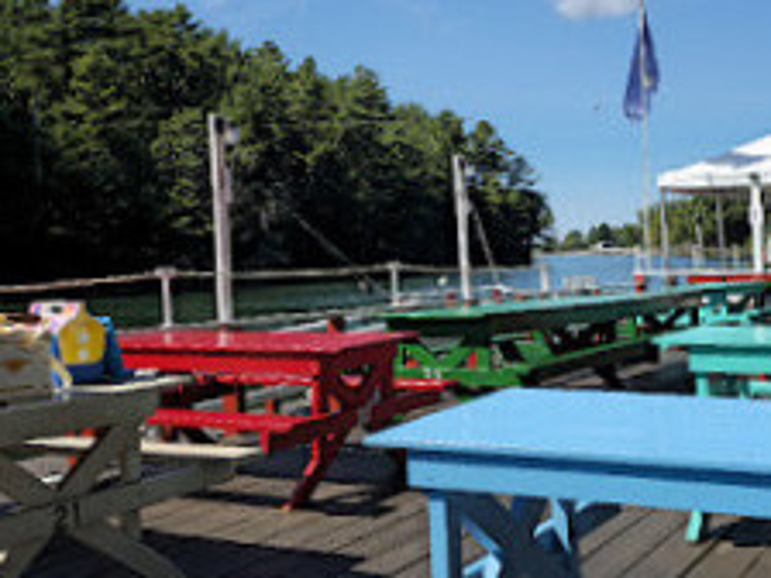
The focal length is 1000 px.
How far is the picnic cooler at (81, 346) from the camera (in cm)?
271.7
